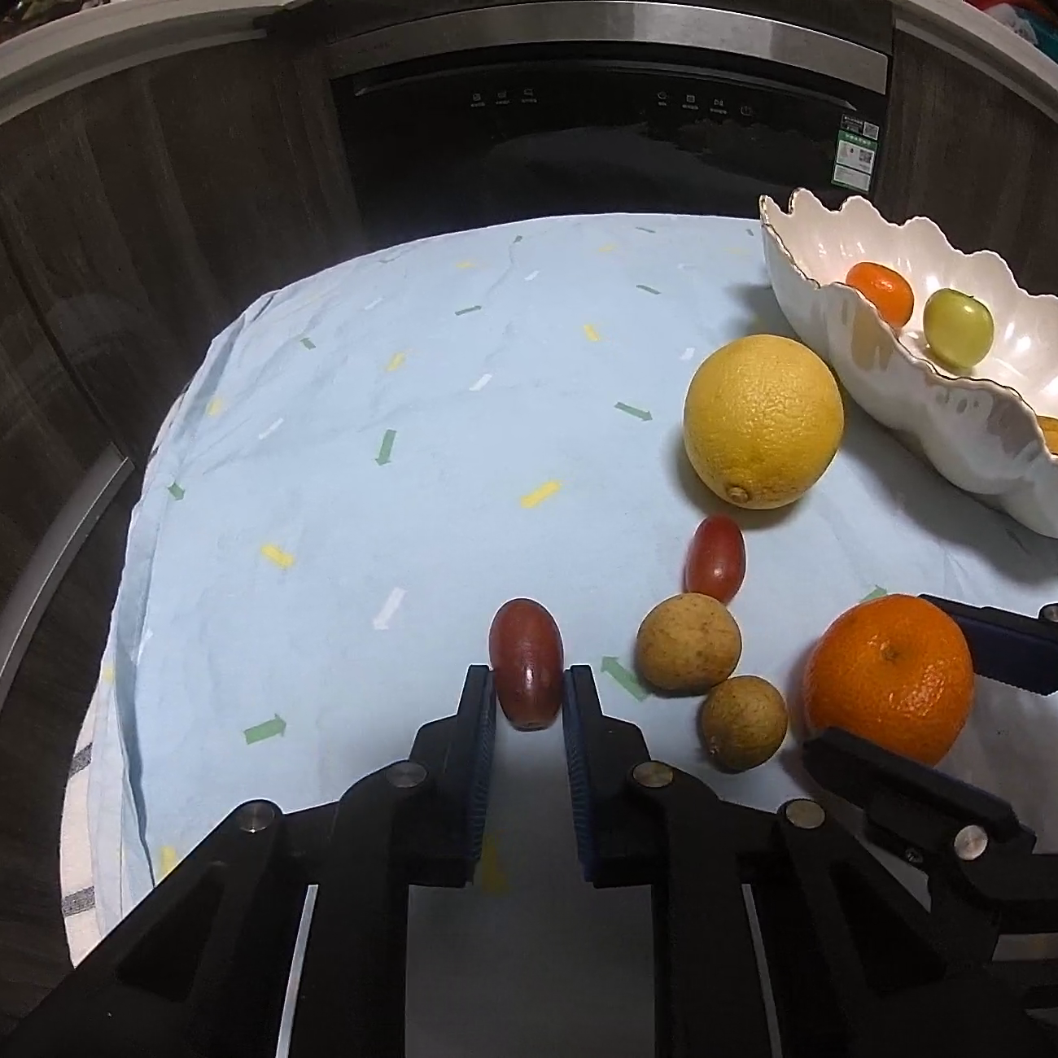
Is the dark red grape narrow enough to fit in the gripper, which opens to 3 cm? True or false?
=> true
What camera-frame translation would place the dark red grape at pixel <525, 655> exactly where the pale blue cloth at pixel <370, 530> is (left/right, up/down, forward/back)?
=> left by 5.2 cm, up by 3.2 cm, forward by 4.2 cm
